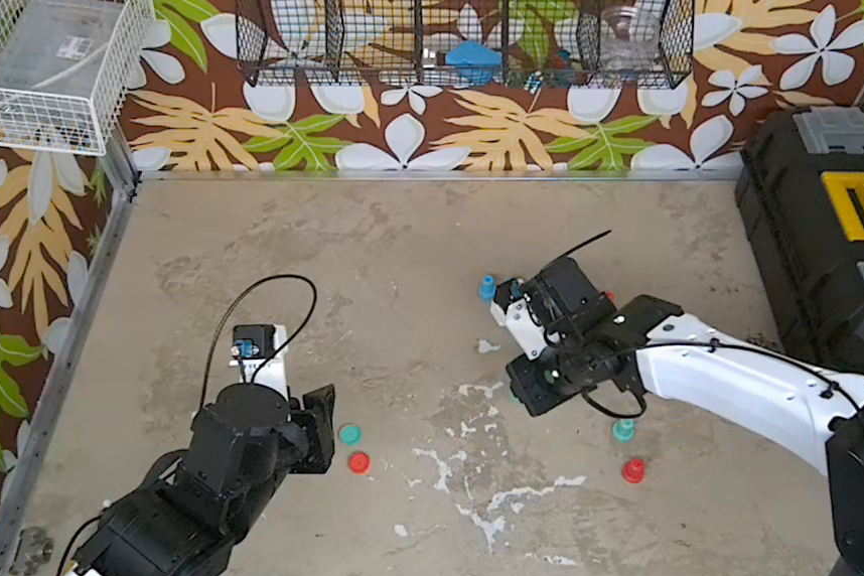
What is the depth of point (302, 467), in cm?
68.0
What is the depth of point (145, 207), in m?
1.206
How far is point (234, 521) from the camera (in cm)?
57.5
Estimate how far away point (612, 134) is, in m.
1.211
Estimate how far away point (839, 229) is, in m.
0.937
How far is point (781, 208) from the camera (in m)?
1.035
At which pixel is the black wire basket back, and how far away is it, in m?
(477, 6), 1.005 m
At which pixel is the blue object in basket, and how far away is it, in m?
(474, 59), 0.965 m
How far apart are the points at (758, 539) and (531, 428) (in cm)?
29.2
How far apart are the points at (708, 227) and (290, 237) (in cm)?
66.2
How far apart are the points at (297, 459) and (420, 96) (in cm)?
65.4
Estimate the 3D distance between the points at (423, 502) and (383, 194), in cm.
51.4
